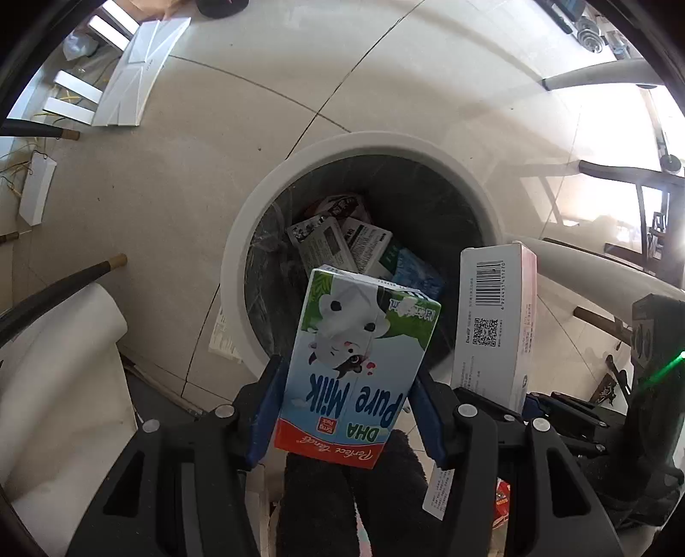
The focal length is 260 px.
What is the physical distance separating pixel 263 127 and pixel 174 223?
230 mm

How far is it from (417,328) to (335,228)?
24.8 centimetres

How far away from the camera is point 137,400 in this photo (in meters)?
0.39

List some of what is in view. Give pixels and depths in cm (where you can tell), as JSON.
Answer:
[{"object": "white cloth", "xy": [56, 364]}, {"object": "pale tiled floor", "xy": [343, 77], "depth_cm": 35.9}, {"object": "milk carton", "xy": [355, 364], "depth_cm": 9.9}, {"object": "toothpaste box", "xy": [492, 326]}, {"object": "round white trash bin", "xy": [240, 257], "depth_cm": 18.8}]

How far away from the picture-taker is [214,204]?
15.56 inches

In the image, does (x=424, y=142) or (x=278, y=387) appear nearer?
(x=278, y=387)

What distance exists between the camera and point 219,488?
0.04 metres

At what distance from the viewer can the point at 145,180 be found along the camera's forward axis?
1.140 feet

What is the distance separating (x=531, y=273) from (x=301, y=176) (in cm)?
17.5

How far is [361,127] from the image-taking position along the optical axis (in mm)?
399

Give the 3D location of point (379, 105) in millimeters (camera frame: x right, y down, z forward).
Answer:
(63, -335, 388)

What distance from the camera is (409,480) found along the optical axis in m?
0.36

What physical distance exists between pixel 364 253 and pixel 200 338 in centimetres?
37.5

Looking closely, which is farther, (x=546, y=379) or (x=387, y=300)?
(x=546, y=379)

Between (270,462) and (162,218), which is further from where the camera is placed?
(270,462)

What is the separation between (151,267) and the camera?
401 millimetres

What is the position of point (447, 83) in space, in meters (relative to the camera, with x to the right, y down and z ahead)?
(0.214, -0.425, 0.385)

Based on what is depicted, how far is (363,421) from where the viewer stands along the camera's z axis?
0.336ft
